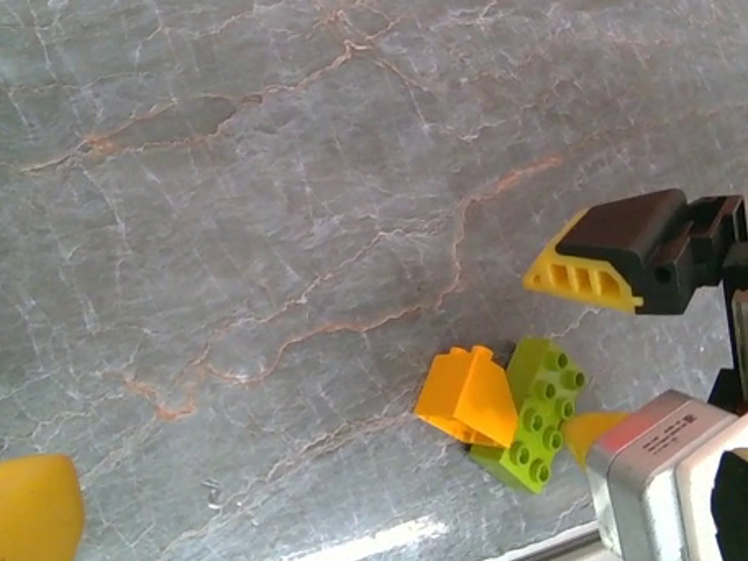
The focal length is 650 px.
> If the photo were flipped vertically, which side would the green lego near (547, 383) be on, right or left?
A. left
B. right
B.
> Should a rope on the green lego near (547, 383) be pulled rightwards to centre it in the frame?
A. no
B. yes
A.
